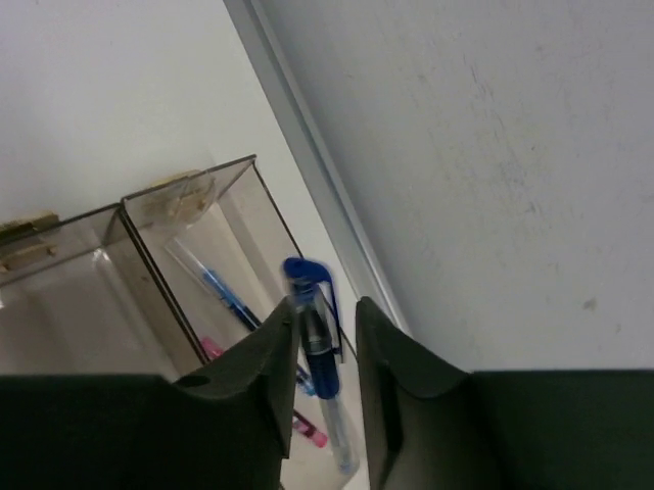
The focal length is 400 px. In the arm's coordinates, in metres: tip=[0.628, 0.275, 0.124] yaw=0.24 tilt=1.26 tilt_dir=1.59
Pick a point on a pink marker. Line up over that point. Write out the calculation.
Pink marker: at (302, 426)
Where the gripper would land: (209, 341)
Offset right in the image ~ 0.070 m
Offset up in the image ~ -0.052 m
Image right, in the arm's axes = (cos(yaw), sin(yaw)) = (cos(0.24), sin(0.24)) = (0.971, 0.238)
Image up, in the arm's axes = (-sin(yaw), cos(yaw)) = (-0.238, 0.971)
Move = offset right * image right + offset up * image up = 0.070 * (0.971, 0.238) + (-0.052) * (-0.238, 0.971) = (0.080, -0.034) m
New position = tip + move = (0.628, 0.275) + (0.080, -0.034) = (0.708, 0.241) m
Length of the move = sqrt(0.080**2 + (-0.034)**2) = 0.087 m
Already lined up (within 0.02 m)? 0.087 >= 0.02, so no
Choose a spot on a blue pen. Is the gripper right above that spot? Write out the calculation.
Blue pen: at (207, 276)
Where the gripper would land: (209, 341)
Offset right in the image ~ -0.005 m
Offset up in the image ~ 0.041 m
Image right, in the arm's axes = (cos(yaw), sin(yaw)) = (cos(0.24), sin(0.24)) = (0.971, 0.238)
Image up, in the arm's axes = (-sin(yaw), cos(yaw)) = (-0.238, 0.971)
Move = offset right * image right + offset up * image up = -0.005 * (0.971, 0.238) + 0.041 * (-0.238, 0.971) = (-0.015, 0.039) m
New position = tip + move = (0.628, 0.275) + (-0.015, 0.039) = (0.613, 0.314) m
Length of the move = sqrt((-0.015)**2 + 0.039**2) = 0.042 m
Lined up (within 0.02 m)? 0.042 >= 0.02, so no
